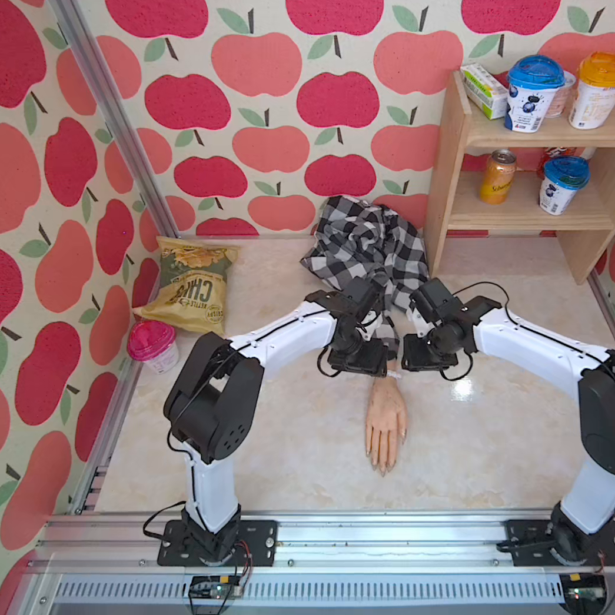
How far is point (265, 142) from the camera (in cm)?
104.1
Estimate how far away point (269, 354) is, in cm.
53.9
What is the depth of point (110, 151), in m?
0.978
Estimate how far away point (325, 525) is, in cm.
79.2
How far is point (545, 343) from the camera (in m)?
0.557
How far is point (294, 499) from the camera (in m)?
0.810
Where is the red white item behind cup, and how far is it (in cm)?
(586, 152), 106.5 cm
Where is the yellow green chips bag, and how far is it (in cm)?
(192, 275), 104.1 cm
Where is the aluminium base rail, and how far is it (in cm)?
(333, 556), 75.2 cm
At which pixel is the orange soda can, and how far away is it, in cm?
(499, 169), 93.2 cm
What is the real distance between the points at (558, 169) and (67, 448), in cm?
114.6
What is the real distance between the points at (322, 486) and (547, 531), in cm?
40.8
